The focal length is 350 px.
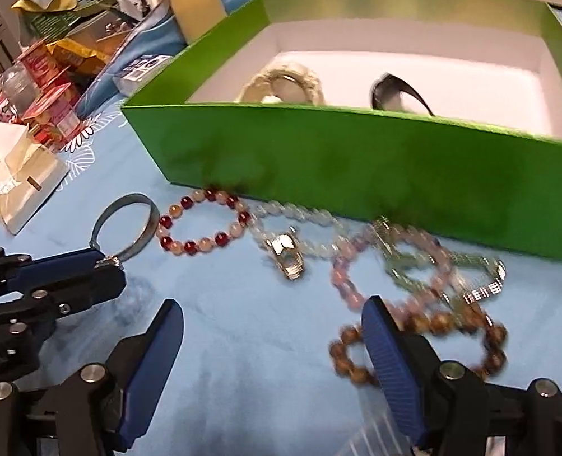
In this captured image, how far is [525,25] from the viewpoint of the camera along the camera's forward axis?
0.647 ft

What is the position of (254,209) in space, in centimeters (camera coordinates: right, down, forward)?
(-1.7, -1.1, 21.4)

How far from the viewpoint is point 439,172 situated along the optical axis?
0.439 feet

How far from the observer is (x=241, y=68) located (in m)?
0.30

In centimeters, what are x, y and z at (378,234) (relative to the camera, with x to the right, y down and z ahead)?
(5.1, 0.4, 17.6)

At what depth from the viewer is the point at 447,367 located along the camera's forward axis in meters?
0.07

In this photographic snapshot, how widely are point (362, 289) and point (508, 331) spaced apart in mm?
76

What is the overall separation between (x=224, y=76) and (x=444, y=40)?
0.662ft

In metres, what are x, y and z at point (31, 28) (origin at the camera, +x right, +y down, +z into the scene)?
(-0.477, -0.377, 0.444)

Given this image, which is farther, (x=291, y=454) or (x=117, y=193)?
(x=117, y=193)

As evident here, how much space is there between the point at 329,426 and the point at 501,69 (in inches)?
12.11

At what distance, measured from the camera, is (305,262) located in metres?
0.18

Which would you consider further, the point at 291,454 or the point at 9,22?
the point at 9,22

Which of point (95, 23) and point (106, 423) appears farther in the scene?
point (95, 23)

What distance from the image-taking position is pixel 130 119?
20.4 cm

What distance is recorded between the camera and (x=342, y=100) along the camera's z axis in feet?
0.85

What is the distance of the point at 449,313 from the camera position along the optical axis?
13.8 centimetres

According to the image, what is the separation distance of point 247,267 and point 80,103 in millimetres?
372

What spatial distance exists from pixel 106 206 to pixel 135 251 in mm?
72

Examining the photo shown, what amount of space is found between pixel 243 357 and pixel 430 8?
0.30 metres

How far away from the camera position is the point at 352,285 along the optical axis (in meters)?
0.17

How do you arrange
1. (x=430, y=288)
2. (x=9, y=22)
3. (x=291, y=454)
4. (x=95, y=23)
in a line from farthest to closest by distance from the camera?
(x=9, y=22)
(x=95, y=23)
(x=430, y=288)
(x=291, y=454)

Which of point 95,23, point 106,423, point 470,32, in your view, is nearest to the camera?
point 106,423
